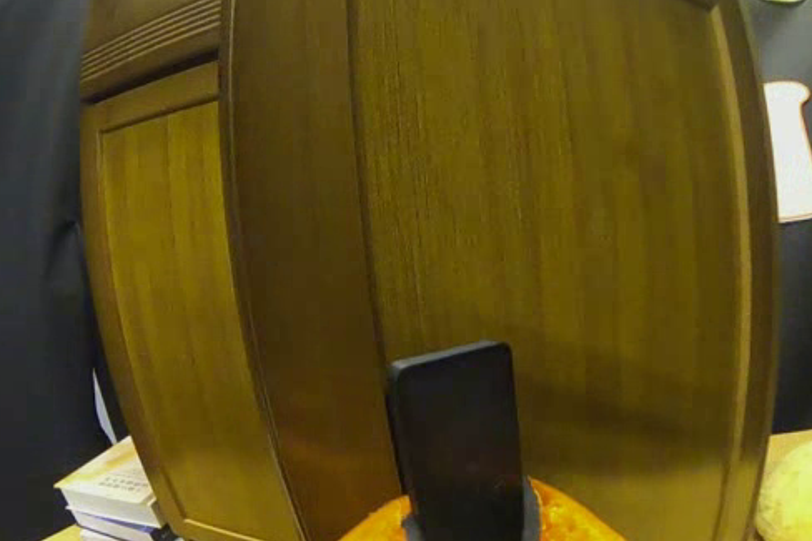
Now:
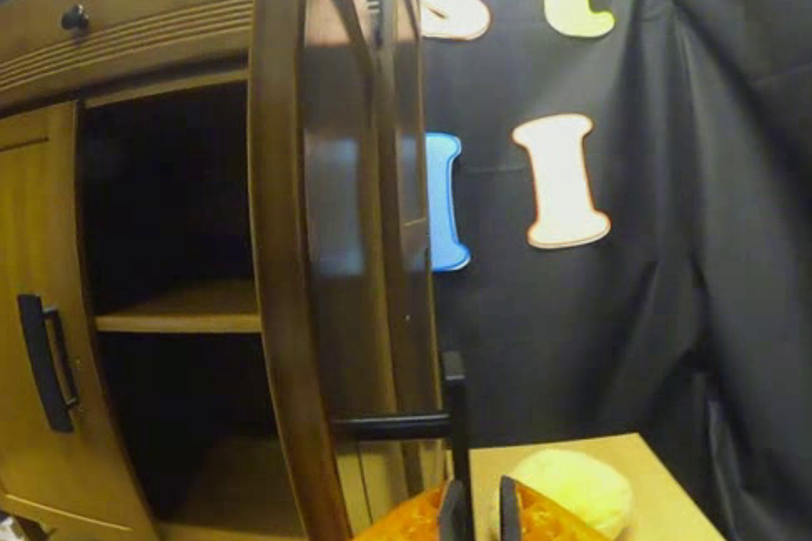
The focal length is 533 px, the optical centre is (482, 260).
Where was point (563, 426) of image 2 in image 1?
[785, 416]
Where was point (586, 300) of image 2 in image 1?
[810, 279]
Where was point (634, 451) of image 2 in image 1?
out of view
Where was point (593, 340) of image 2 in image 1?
out of view
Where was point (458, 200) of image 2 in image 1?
hidden
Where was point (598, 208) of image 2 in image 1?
out of view
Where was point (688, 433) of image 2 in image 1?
out of view
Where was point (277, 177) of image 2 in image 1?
moved
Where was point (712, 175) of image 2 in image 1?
out of view
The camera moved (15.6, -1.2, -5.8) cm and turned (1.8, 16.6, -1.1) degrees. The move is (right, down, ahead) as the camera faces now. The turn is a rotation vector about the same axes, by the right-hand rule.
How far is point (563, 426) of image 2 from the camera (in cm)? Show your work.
Same point in image 1: (785, 416)
Lens distortion: too large to triangulate
Estimated depth ≈ 121.6 cm
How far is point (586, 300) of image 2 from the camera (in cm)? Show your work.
Same point in image 1: (810, 279)
Lens distortion: too large to triangulate
Estimated depth ≈ 119.1 cm
